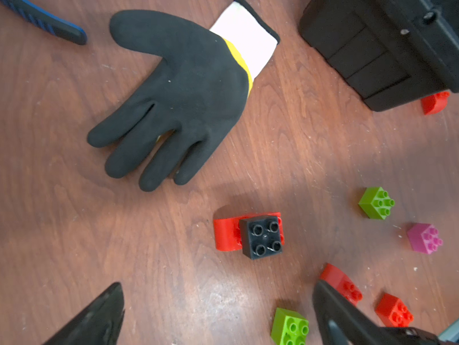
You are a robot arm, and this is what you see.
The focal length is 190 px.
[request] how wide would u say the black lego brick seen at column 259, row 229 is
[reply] approx. 35 mm
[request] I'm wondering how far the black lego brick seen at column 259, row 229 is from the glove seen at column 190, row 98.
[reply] approx. 147 mm
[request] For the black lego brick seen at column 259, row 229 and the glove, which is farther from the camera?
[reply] the glove
